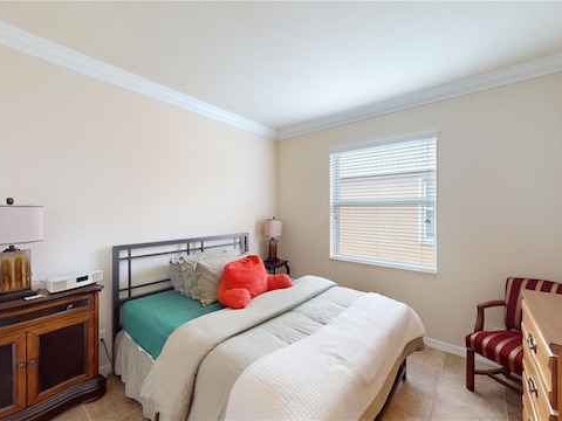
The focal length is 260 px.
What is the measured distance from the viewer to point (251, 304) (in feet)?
6.92

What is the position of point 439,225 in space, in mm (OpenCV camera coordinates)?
(1622, 148, 2600)

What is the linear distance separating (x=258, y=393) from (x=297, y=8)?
2.12 m

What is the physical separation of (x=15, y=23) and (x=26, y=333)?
2.03 m

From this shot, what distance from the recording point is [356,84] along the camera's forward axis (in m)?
2.53

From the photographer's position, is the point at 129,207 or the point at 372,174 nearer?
the point at 129,207

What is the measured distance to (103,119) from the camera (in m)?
2.36

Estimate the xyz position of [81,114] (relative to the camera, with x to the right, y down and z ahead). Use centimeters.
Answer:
(-163, -80, 224)

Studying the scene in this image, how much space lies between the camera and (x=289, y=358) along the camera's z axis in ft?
4.51

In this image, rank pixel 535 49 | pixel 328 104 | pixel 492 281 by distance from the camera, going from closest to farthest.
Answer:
1. pixel 535 49
2. pixel 492 281
3. pixel 328 104

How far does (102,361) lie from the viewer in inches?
91.3

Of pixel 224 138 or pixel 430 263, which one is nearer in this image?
pixel 430 263

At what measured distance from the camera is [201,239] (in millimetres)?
3054

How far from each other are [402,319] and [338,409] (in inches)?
39.4

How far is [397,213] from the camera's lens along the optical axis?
2.94 m

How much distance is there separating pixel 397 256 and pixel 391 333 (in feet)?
4.39

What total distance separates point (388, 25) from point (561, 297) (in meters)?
1.89

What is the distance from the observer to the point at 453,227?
99.2 inches

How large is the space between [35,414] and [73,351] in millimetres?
355

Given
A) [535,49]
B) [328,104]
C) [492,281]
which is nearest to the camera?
[535,49]

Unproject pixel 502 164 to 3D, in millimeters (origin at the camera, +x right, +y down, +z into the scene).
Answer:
(1992, -414, 2263)

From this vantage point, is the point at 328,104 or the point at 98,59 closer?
the point at 98,59

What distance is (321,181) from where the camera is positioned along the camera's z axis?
3.55 metres
